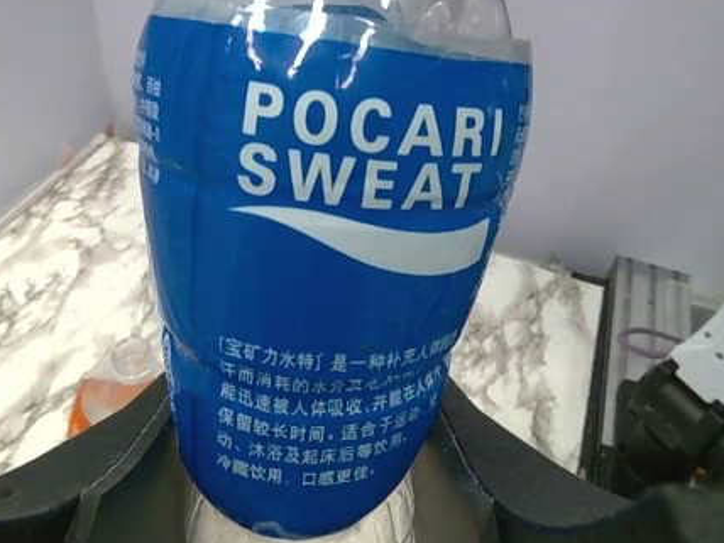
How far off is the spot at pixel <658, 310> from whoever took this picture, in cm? The camera is separated from the spot at pixel <658, 310> by 81.1 centimeters.
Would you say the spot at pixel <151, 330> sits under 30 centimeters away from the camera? no
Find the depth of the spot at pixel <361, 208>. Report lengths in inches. From the viewpoint of this photo, the spot at pixel <361, 208> is 3.1 inches away.
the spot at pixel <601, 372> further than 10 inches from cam yes
